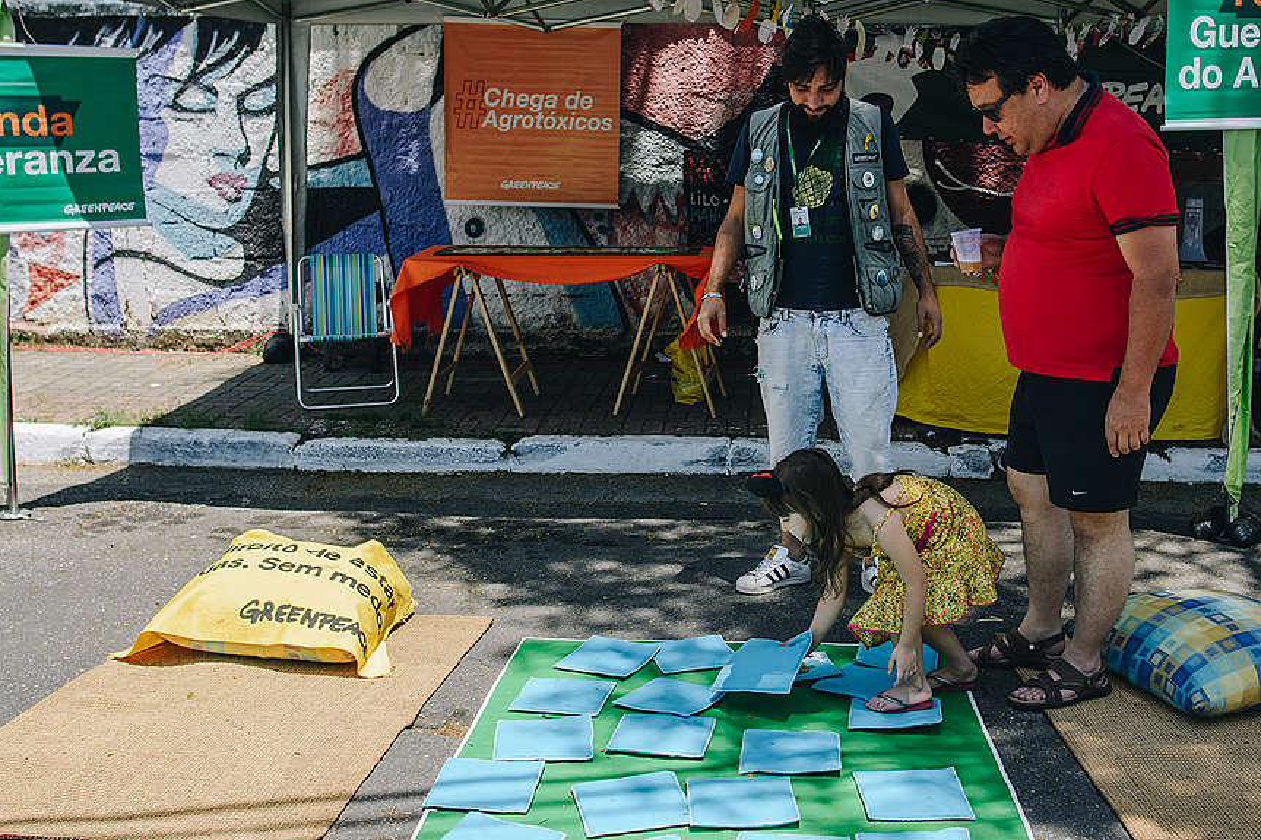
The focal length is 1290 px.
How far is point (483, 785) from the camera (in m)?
3.51
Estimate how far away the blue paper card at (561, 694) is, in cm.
404.7
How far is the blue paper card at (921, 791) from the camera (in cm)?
346.9
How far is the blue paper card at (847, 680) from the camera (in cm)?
414.1
